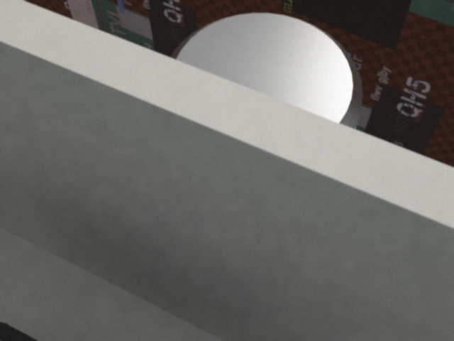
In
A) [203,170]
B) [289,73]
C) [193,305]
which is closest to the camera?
[203,170]

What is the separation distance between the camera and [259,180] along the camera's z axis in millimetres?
131

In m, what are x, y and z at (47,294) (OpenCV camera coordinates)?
(-0.084, 0.058, 0.278)

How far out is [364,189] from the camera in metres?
0.115

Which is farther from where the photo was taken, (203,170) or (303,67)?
(303,67)

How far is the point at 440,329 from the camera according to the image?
149 mm

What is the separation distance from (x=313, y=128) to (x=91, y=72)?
0.164 ft

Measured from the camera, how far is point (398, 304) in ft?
0.488

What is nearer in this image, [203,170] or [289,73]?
[203,170]

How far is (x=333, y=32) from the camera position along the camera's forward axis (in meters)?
0.632

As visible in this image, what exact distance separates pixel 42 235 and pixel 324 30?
1.477 ft

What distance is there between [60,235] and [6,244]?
55 millimetres

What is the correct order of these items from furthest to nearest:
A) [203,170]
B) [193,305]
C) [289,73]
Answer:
[193,305], [289,73], [203,170]

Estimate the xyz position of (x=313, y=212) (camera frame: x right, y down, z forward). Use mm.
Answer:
(19, 9, 131)

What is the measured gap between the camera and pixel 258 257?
6.60 inches

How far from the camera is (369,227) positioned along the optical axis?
0.125 metres

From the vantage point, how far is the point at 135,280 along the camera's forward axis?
0.838 feet

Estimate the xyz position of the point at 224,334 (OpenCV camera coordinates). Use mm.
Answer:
(-1, 71, 257)

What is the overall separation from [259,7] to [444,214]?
0.578 meters

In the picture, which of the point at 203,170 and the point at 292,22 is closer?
the point at 203,170

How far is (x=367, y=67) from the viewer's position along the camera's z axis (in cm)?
64.8

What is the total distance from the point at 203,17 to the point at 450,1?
29.8 cm

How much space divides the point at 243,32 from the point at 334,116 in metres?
0.045
